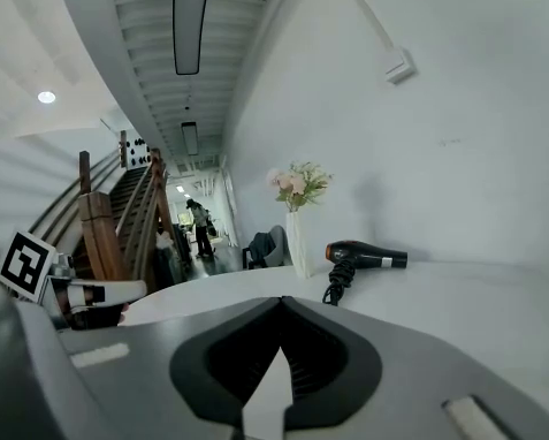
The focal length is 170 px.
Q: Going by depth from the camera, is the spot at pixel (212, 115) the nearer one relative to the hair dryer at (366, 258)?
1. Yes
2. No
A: 2
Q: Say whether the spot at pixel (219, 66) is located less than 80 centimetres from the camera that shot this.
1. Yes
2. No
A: 2
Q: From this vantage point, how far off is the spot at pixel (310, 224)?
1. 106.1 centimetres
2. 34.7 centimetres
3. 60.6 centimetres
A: 1
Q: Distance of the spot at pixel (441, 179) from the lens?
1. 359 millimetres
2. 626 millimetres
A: 1
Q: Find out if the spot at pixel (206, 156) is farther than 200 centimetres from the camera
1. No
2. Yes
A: 2
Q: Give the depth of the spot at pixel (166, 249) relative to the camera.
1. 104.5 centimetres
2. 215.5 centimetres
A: 2
